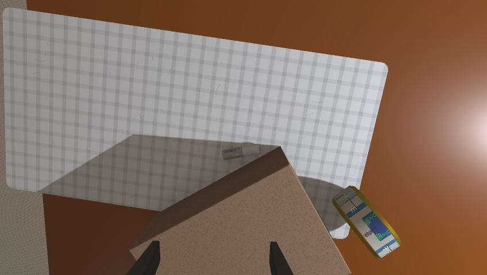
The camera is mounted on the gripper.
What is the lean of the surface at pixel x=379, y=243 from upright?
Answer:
84°
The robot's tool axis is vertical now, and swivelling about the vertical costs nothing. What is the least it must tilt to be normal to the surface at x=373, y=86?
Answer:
0°
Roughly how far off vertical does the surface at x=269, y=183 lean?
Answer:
90°
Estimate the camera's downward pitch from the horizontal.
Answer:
80°
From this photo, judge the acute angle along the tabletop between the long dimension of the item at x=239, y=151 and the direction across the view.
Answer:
10°
